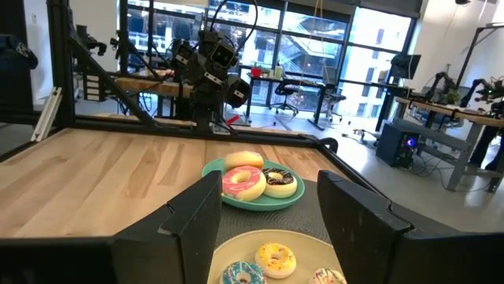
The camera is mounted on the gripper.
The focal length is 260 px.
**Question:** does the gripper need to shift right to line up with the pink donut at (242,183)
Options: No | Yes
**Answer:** No

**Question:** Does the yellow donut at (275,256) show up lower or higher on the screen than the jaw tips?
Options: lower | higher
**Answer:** lower

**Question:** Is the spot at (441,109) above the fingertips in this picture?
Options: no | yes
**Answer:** yes

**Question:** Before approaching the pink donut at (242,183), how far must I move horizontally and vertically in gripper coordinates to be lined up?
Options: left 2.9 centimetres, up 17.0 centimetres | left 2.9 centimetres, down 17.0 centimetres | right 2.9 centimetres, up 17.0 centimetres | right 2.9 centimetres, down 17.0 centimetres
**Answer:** left 2.9 centimetres, down 17.0 centimetres

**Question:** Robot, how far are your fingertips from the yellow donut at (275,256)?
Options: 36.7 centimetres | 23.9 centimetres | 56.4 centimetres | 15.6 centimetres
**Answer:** 23.9 centimetres

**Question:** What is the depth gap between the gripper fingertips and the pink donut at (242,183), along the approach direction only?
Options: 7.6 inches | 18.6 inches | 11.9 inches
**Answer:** 11.9 inches

